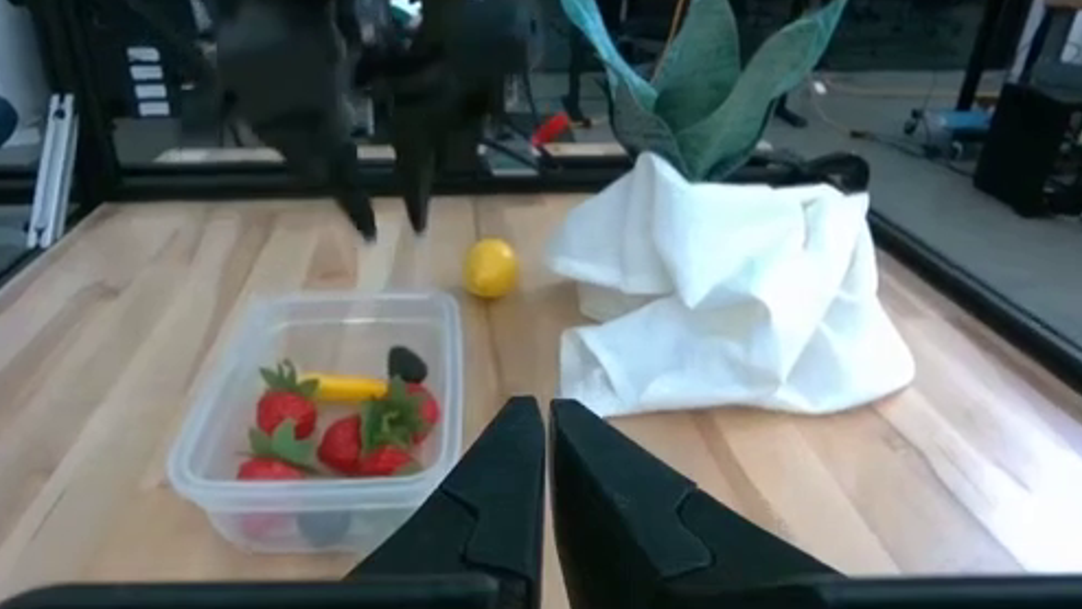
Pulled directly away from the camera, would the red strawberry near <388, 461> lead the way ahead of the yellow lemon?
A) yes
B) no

B)

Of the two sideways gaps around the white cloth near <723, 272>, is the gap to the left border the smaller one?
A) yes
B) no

B)

